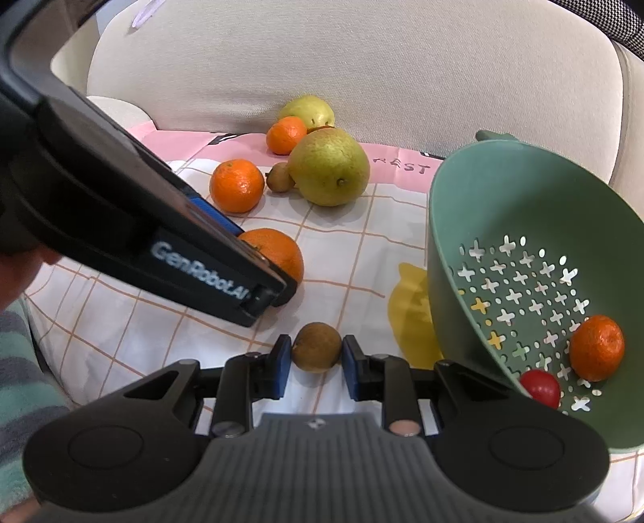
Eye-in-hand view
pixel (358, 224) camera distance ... 0.228 meters
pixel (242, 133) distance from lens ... 0.386 meters
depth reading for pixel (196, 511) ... 0.031 meters
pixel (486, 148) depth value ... 0.158 meters
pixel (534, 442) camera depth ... 0.042 meters
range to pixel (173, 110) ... 0.406 meters
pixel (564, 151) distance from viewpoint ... 0.272 meters
